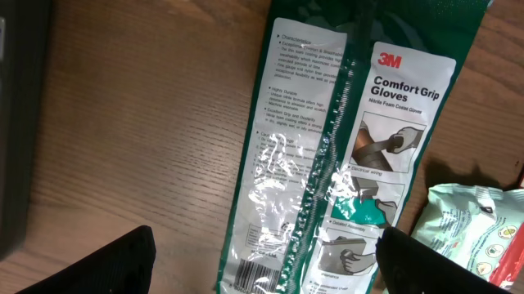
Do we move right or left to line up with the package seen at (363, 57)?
The answer is right.
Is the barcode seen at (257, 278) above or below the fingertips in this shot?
The barcode seen at (257, 278) appears below the fingertips in the shot.
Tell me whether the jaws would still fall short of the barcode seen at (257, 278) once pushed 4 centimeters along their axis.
Yep
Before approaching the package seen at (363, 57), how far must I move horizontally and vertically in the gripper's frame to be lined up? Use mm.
Move 67 millimeters to the right and 48 millimeters up.
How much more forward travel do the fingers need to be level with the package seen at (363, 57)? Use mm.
I'd say 115 millimeters.
